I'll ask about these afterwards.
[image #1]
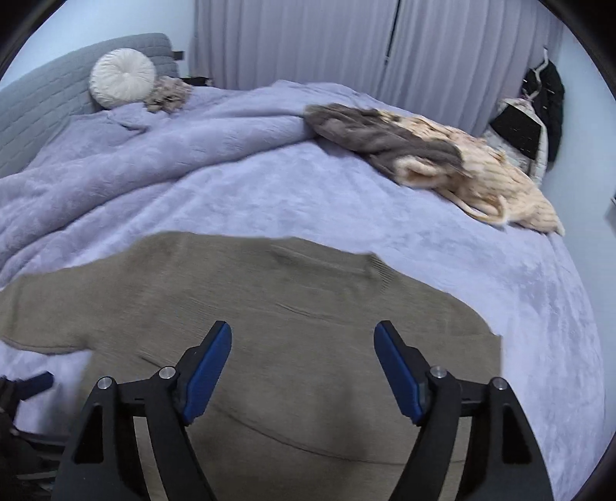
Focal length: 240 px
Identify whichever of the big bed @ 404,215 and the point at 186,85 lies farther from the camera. the point at 186,85
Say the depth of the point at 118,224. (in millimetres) 296 millimetres
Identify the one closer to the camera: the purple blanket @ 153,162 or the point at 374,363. the point at 374,363
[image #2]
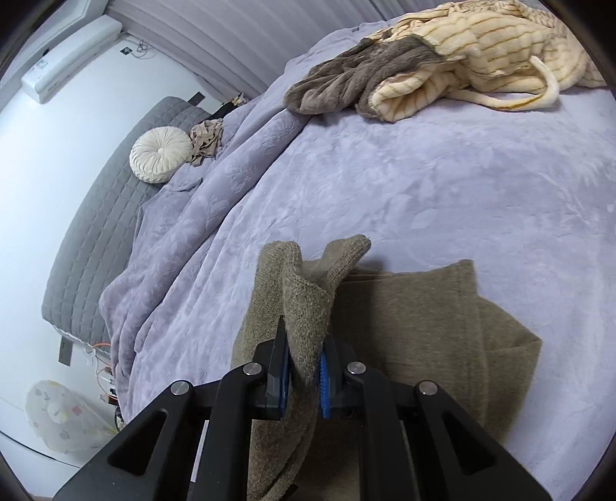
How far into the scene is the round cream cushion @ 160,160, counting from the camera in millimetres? 987 millimetres
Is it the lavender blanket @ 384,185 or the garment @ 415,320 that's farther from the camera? the lavender blanket
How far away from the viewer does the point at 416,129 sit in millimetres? 238 millimetres
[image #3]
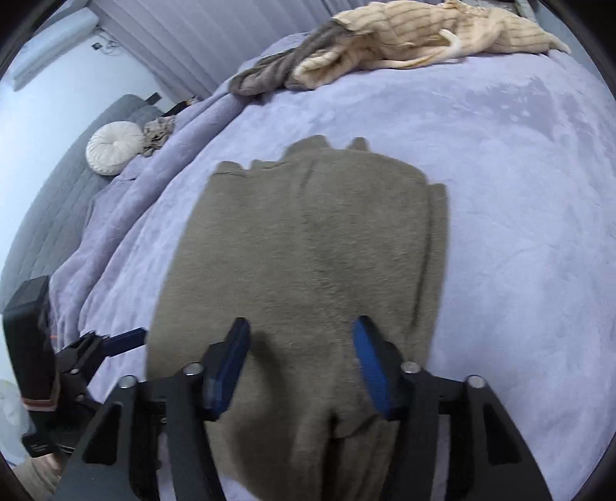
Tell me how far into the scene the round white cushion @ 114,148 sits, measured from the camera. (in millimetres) 852 millimetres
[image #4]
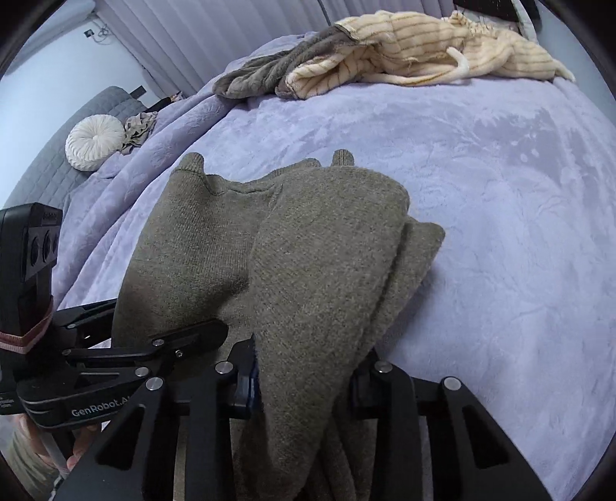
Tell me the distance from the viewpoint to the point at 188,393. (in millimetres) 66 millimetres
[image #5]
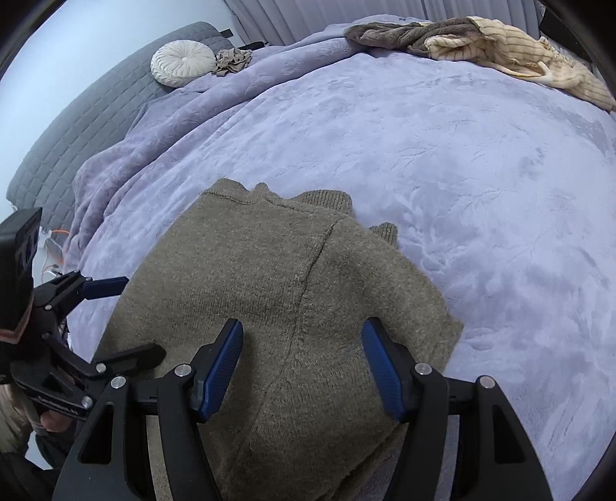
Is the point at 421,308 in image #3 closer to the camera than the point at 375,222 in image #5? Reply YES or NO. YES
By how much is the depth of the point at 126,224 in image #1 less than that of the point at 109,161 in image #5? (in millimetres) 230 millimetres
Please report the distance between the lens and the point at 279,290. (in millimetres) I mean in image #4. 88 millimetres
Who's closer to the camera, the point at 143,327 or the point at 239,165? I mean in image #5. the point at 143,327
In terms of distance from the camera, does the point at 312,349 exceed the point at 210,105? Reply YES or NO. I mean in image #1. NO
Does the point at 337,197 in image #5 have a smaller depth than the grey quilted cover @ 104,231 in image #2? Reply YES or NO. YES
